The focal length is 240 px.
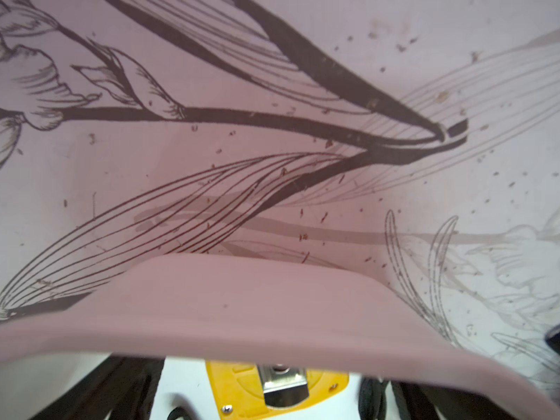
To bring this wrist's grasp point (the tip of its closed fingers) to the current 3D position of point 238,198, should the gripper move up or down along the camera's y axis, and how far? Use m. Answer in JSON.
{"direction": "up", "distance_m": 0.054}

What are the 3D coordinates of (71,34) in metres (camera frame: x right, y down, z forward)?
(-0.080, -0.064, 0.089)

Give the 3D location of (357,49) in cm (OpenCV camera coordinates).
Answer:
(3.0, -5.9, 9.2)

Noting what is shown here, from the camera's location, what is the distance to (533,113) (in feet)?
0.324

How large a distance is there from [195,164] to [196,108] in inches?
0.84

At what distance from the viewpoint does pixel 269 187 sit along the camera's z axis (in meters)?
0.103

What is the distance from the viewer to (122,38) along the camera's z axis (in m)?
0.089

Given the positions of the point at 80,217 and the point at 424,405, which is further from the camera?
the point at 80,217

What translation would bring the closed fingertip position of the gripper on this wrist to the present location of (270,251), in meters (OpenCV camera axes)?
(-0.004, -0.031, 0.014)

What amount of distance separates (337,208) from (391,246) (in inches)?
1.23

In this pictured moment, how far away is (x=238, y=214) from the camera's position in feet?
0.346

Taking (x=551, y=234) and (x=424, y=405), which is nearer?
(x=424, y=405)

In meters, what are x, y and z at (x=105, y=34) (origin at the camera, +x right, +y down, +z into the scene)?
(-0.067, -0.064, 0.089)

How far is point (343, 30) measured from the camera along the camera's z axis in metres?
0.090

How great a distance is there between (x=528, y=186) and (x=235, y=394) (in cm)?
15.9

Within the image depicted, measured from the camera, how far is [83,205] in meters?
0.103

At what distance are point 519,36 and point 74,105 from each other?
0.180 meters

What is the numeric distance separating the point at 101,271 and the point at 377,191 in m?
0.132

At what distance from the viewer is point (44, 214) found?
0.341ft

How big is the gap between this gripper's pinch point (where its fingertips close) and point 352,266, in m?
0.045

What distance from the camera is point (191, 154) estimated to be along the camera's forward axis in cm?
9.9

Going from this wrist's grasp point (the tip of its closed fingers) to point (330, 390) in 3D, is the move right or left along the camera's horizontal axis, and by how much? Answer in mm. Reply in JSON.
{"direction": "right", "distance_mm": 26}

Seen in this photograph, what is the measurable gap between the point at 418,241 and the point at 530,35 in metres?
0.086

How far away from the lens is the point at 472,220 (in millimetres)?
108

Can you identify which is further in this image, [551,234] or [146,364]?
[551,234]
